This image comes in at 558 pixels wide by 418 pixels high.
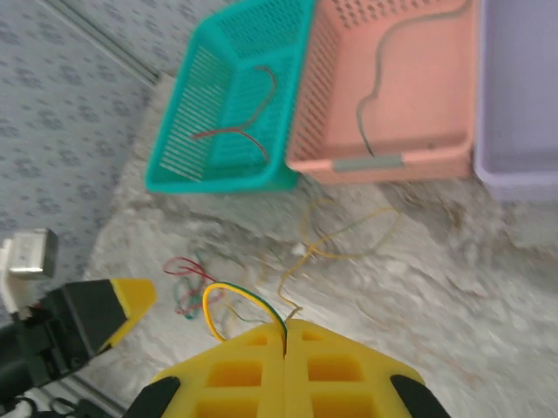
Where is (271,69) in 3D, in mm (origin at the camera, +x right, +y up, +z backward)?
(-16, 261, -632)

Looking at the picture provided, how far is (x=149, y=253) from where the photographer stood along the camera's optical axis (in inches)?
25.27

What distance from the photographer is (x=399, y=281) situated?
0.387m

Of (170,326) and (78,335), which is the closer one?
(78,335)

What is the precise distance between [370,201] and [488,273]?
0.156 meters

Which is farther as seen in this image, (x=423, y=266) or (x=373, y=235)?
(x=373, y=235)

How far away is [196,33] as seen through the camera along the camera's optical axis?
2.043 ft

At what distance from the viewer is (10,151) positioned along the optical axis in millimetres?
674

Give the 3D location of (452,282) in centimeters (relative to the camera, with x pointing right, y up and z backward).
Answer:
(18.2, -7.7, -35.7)

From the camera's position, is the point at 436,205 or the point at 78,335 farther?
the point at 436,205

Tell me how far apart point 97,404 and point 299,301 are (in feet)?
1.354

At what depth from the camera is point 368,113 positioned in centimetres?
48.4

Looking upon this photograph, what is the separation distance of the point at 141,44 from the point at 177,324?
669 mm

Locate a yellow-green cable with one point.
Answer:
[248,296]

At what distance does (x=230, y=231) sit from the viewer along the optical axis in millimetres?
551

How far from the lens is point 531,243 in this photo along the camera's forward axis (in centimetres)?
33.2

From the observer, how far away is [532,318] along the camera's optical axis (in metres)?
0.312

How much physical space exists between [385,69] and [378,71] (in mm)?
10
